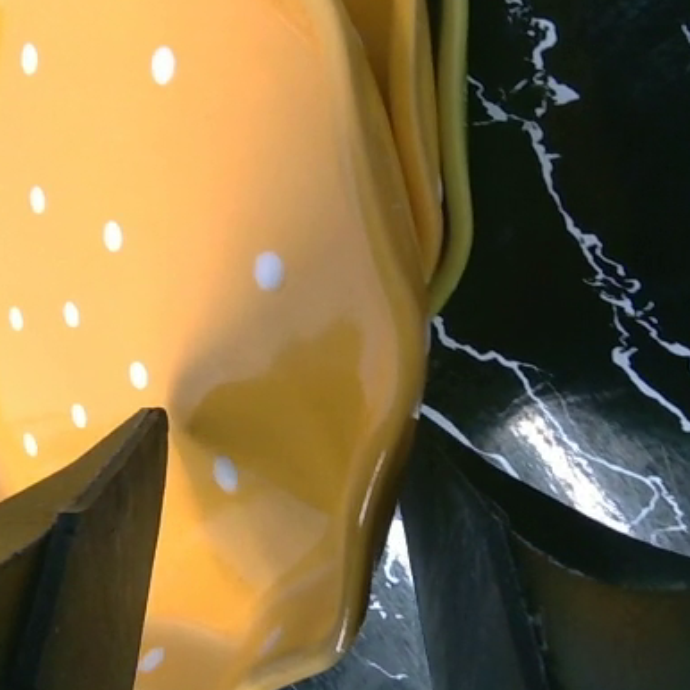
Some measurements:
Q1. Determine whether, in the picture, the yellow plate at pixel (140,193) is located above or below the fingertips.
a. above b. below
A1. a. above

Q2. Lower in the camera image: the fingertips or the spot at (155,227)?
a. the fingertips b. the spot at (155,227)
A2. a. the fingertips

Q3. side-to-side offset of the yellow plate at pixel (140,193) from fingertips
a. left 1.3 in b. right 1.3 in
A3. a. left 1.3 in

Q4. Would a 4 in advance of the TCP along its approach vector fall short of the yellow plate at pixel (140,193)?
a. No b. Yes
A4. a. No

